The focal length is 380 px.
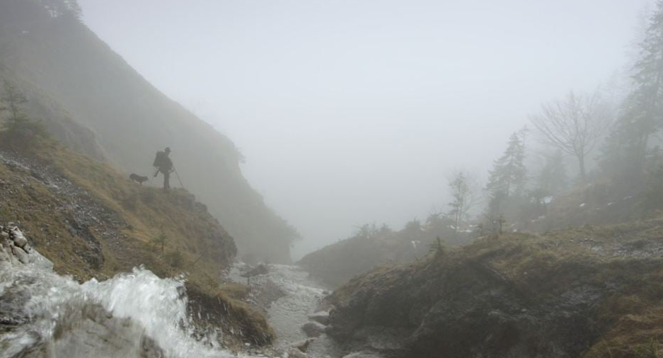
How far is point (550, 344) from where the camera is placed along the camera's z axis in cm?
1092

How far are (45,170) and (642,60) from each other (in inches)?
1912

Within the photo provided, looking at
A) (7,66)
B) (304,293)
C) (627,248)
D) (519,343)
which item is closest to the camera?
(519,343)

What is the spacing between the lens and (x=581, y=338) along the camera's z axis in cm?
1065

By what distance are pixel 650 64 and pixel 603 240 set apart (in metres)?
31.8

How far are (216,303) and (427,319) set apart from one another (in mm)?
7707

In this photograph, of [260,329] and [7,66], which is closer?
[260,329]

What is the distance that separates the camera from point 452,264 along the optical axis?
15189mm

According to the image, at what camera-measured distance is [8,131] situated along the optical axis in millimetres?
17454

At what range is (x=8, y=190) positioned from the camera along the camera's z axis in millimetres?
10731

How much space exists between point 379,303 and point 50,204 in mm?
12917

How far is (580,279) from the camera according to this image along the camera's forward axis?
12240mm

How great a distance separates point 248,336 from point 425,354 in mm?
6323

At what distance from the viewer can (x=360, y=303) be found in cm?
1688

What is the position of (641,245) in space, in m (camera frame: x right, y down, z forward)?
(10.95, 2.41, 13.80)

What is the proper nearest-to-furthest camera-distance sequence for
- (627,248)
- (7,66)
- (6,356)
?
(6,356) < (627,248) < (7,66)

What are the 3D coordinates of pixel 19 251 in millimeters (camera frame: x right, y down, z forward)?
(-5767, 1348, 6565)

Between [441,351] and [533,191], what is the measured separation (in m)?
29.6

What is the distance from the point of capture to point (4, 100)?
18.6 m

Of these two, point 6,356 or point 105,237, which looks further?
point 105,237

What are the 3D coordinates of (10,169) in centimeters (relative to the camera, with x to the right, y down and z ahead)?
(-1173, -32, 1318)

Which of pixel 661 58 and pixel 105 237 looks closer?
pixel 105 237

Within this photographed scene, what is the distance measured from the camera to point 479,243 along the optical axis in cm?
1604
